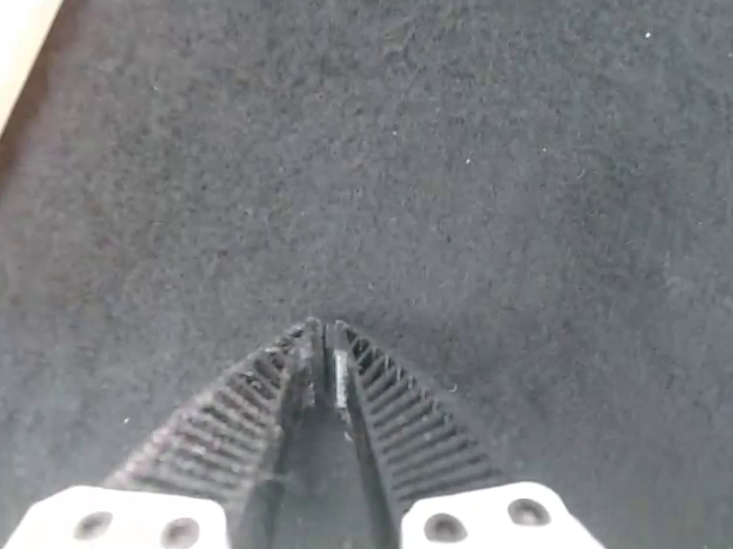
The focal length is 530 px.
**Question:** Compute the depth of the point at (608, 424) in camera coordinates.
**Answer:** It's 153 millimeters away.

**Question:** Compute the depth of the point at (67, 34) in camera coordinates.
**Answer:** It's 122 millimeters away.

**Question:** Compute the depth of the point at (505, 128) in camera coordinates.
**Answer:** It's 147 millimeters away.

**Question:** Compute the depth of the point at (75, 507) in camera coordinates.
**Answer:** It's 79 millimeters away.

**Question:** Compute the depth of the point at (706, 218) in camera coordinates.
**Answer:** It's 156 millimeters away.

